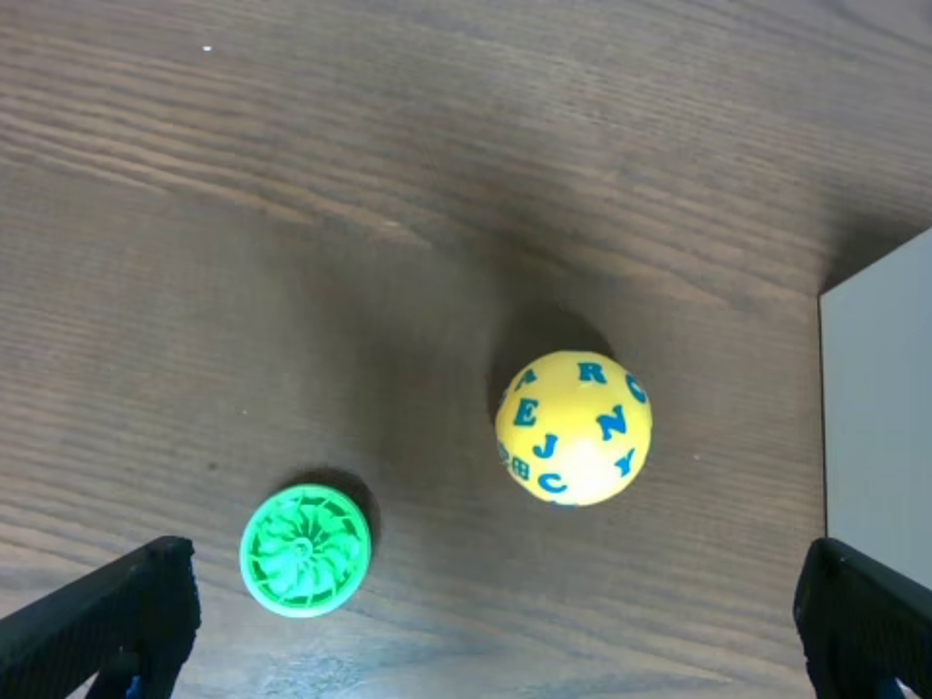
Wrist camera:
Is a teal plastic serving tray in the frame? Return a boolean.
False

The green disc located at (x=303, y=552): left or right of the hand?
Left.

